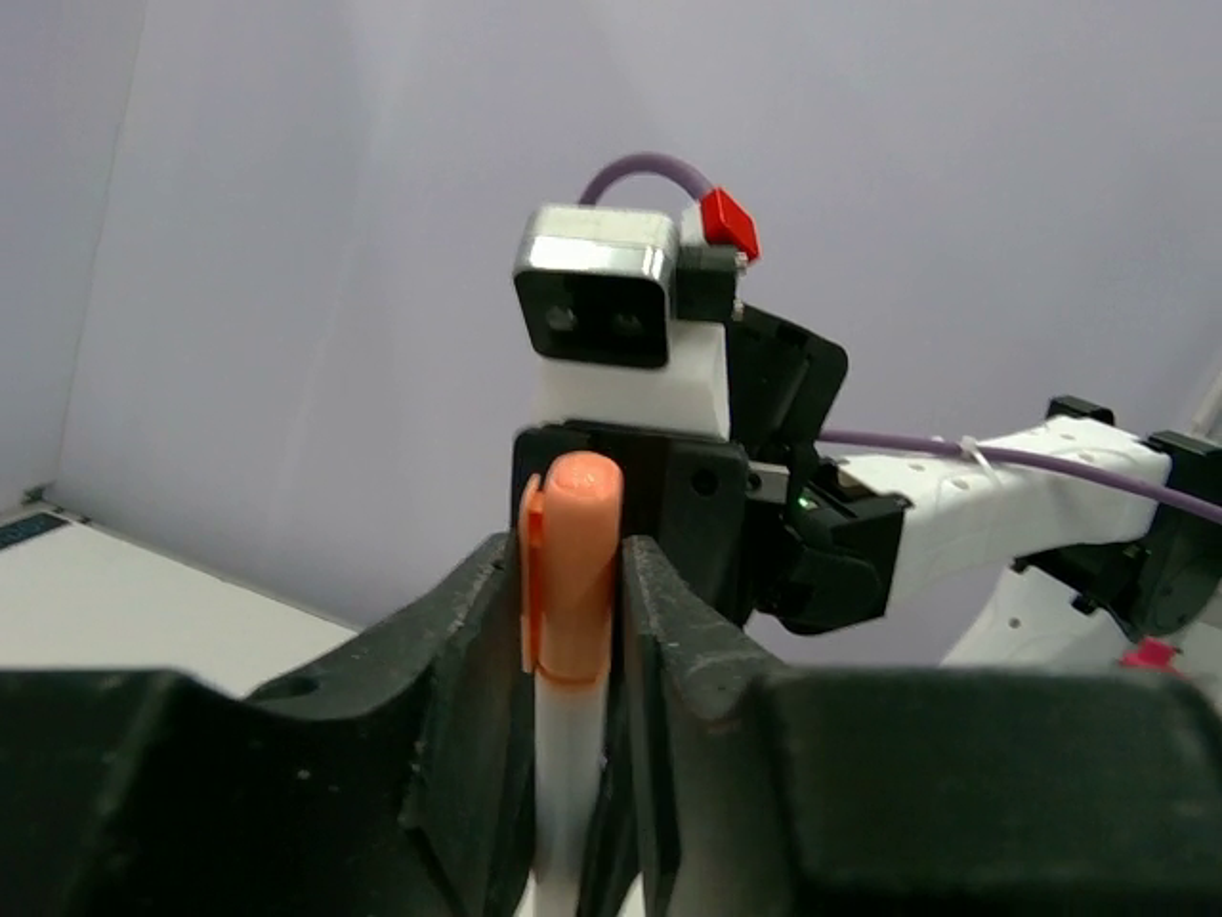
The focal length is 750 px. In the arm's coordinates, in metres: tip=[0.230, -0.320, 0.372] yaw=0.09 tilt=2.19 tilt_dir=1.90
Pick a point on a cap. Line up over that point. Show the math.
Cap: at (573, 516)
Going straight down, the gripper lands at: (570, 549)
Error right in the picture ≈ -0.002 m
Error up in the picture ≈ -0.013 m, after correcting for the viewing angle (in raw pixels, the point is above the landing spot)
Picture right, in the arm's axes = (cos(yaw), sin(yaw)) = (cos(0.09), sin(0.09)) = (0.996, 0.090)
Picture up, in the arm's axes = (-sin(yaw), cos(yaw)) = (-0.090, 0.996)
Move = error right × picture right + error up × picture up = -0.002 × (0.996, 0.090) + (-0.013) × (-0.090, 0.996) = (-0.001, -0.013) m
Target = tip + move = (0.230, -0.320) + (-0.001, -0.013) = (0.229, -0.333) m
Distance to move = √((-0.001)² + (-0.013)²) = 0.013 m
Already lined up (within 0.02 m)? 0.013 < 0.02, so yes
